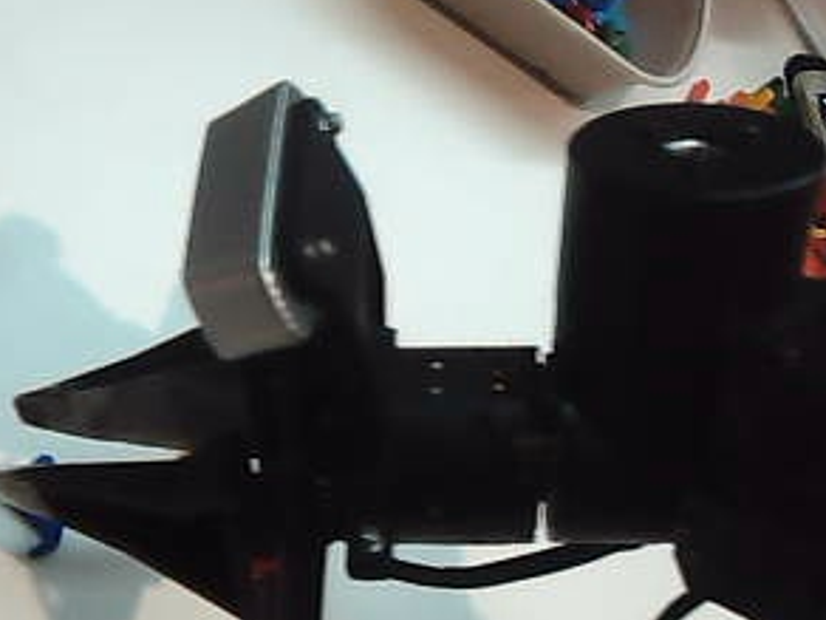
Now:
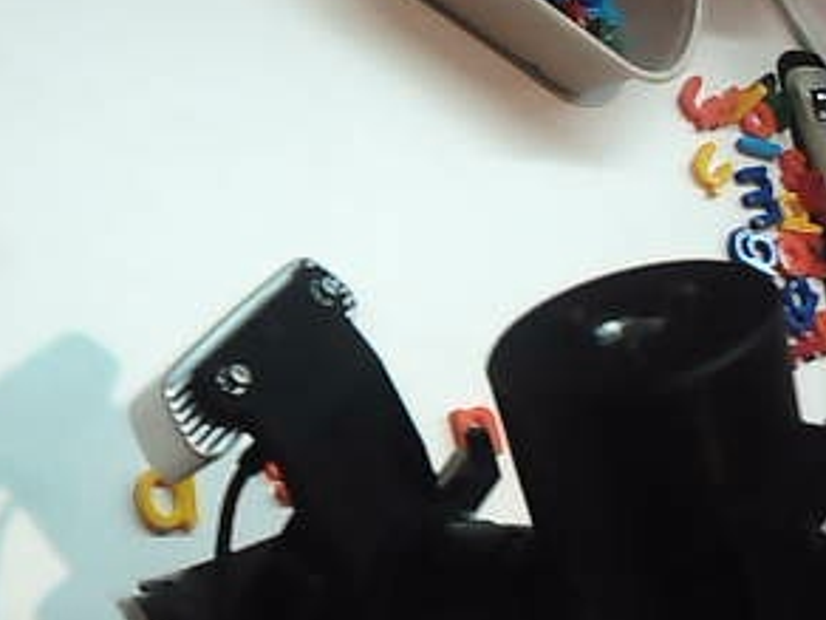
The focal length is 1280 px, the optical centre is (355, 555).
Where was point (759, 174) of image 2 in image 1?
hidden
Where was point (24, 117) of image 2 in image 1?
[28, 118]
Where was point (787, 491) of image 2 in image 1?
moved
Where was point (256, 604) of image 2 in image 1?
moved
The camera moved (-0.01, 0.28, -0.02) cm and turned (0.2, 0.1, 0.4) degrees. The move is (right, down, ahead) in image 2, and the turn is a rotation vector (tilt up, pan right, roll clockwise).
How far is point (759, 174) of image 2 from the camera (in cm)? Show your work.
Match in image 1: hidden, so can't triangulate
Depth by eye ≈ 70.7 cm
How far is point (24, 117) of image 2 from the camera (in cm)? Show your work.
Match in image 1: (28, 118)
Lens distortion: small
Corrected for the turn = (28, 118) rotated by (-0.2, -0.1, -0.4) degrees = (23, 125)
Parallax in y = 125 − 117 = 8 px, too small to triangulate
Depth by eye ≈ 47.9 cm
